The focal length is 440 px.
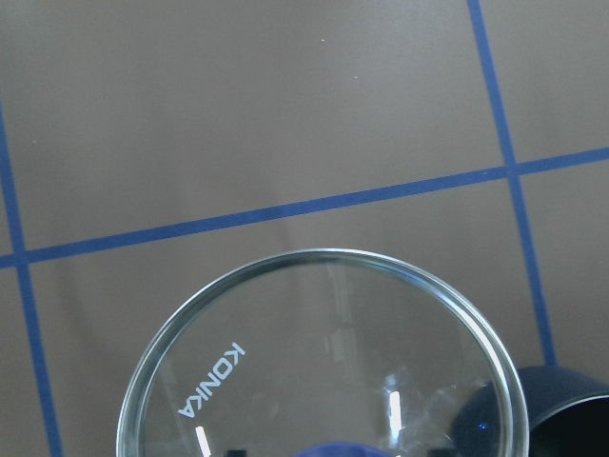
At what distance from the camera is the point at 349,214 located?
360mm

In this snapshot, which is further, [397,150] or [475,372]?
[397,150]

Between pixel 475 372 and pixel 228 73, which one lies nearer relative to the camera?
pixel 475 372

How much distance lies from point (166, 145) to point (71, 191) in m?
0.08

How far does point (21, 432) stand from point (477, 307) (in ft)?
1.24

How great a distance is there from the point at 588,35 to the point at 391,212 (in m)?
0.23

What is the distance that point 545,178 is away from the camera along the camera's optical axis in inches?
14.40

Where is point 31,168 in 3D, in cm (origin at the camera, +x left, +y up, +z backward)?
(21.8, 5.0, -35.2)

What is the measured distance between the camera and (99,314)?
351mm

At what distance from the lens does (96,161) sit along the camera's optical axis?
1.161 feet

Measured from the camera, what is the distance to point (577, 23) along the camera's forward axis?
0.37m

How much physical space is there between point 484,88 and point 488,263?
14.5cm

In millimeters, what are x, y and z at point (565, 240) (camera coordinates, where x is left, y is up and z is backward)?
(-216, -8, -365)

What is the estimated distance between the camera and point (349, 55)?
14.27 inches

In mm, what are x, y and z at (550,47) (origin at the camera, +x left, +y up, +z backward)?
(-206, 153, -368)

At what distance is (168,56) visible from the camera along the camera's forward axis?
0.36m

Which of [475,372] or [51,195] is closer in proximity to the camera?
[475,372]

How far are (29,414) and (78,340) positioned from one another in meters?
0.07

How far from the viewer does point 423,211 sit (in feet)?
1.19

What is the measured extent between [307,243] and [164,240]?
0.12 m

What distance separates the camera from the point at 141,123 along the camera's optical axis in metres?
0.36
